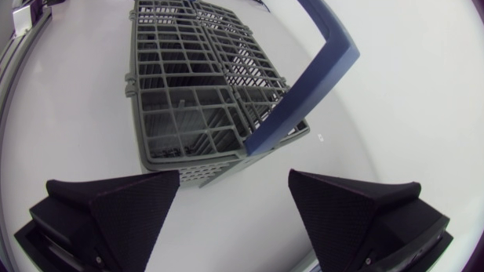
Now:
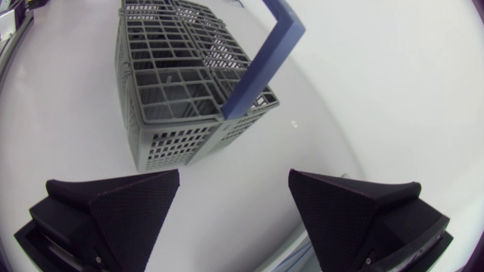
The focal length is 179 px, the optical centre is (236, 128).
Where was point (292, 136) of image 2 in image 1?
[317, 151]
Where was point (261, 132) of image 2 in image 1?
[287, 147]
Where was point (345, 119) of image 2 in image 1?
[368, 133]
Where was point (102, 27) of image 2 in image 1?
[123, 28]
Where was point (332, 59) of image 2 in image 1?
[359, 71]
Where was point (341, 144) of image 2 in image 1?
[363, 159]
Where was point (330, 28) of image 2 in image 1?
[357, 38]
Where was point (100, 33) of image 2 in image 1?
[120, 33]
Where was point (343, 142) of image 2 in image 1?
[365, 157]
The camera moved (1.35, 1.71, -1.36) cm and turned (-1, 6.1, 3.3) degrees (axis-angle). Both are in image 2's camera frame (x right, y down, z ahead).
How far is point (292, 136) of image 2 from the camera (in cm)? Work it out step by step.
Match in image 1: (317, 151)
Lens distortion: too large to triangulate
Depth by eye ~ 38.6 cm
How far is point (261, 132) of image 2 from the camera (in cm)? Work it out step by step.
Match in image 1: (287, 147)
Lens distortion: small
Corrected for the turn = (287, 147) rotated by (1, -6.1, -3.3) degrees = (268, 141)
Disparity in y = 141 - 132 = 9 px, too small to triangulate
Depth by eye ~ 33.7 cm
